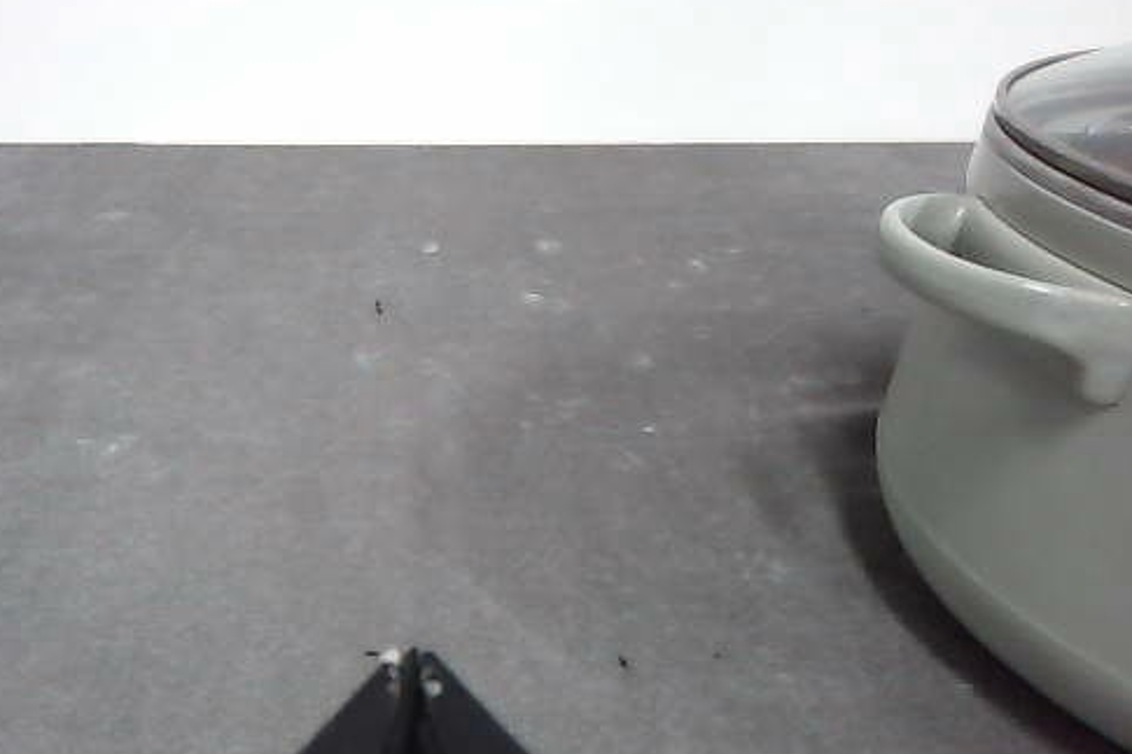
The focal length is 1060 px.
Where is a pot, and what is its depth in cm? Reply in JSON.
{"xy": [1025, 477], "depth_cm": 26.0}
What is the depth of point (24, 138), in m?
0.731
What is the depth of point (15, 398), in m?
0.433
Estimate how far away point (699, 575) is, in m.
0.341
